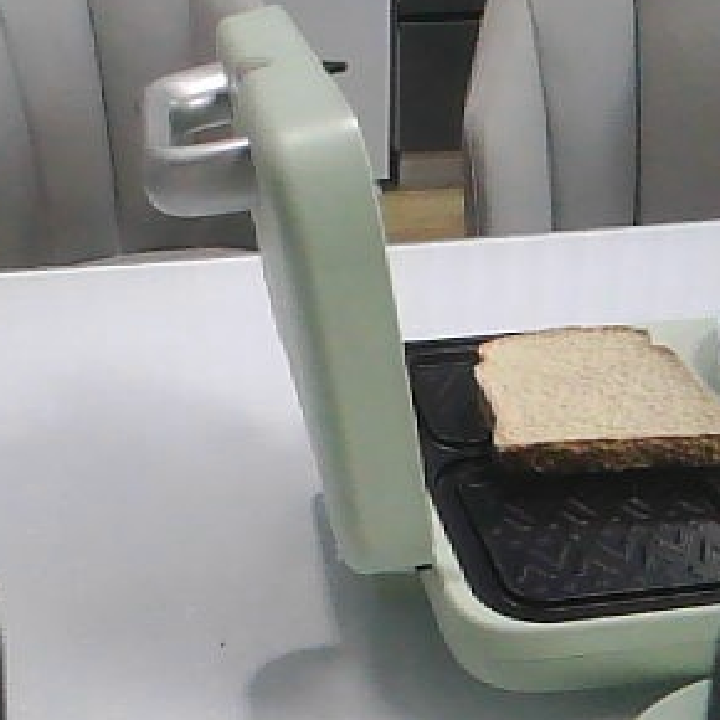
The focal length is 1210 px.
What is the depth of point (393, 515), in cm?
40.6
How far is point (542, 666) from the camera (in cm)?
44.6
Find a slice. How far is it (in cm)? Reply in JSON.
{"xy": [582, 400], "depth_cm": 57.0}
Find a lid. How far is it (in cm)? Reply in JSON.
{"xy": [319, 214], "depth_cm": 35.7}
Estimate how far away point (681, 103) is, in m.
1.455
